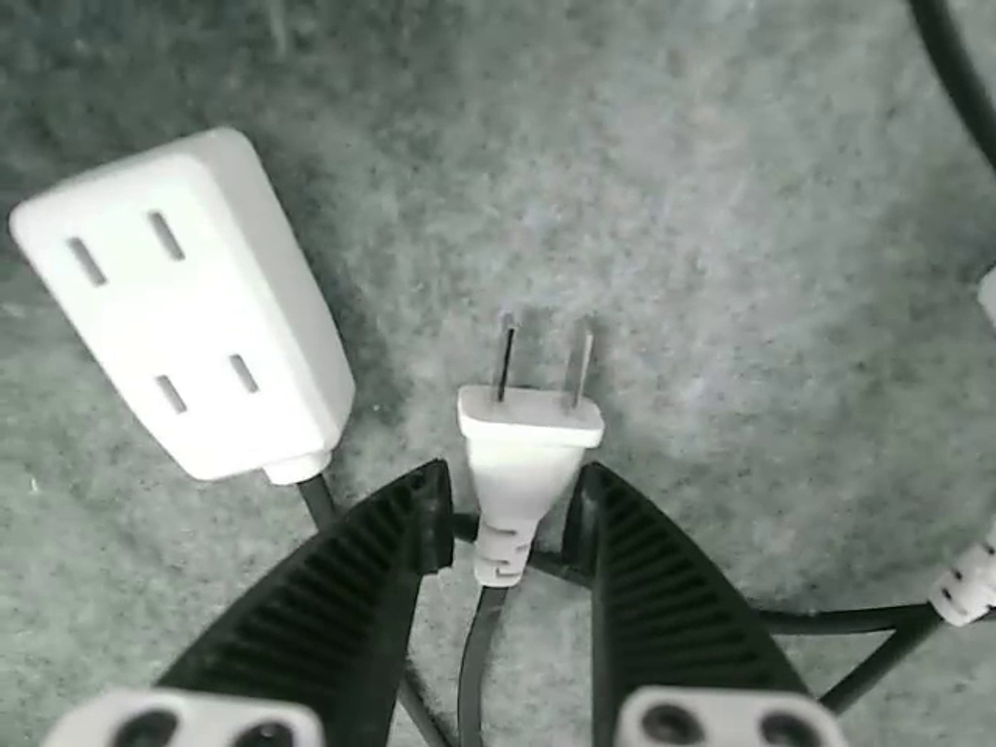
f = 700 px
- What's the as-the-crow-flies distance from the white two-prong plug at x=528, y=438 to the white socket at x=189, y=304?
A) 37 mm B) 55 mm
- B) 55 mm
